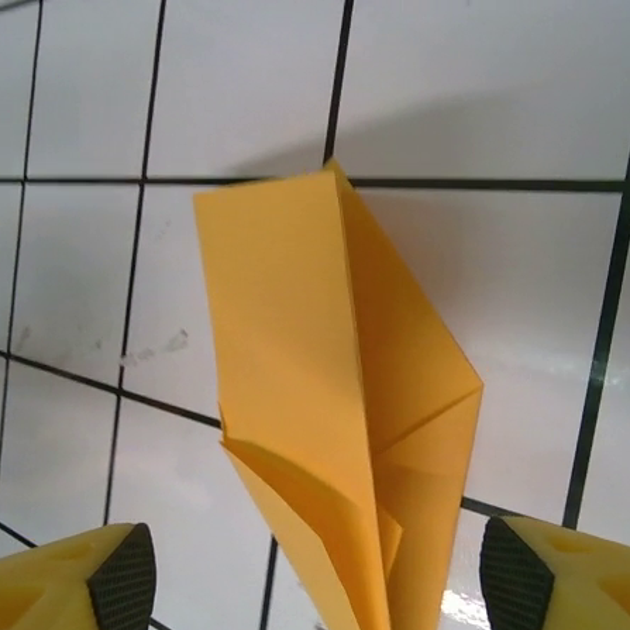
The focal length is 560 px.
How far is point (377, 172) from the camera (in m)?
0.194
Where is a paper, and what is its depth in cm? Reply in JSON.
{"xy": [351, 391], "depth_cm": 15.7}
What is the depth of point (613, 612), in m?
0.061
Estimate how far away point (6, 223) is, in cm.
32.3
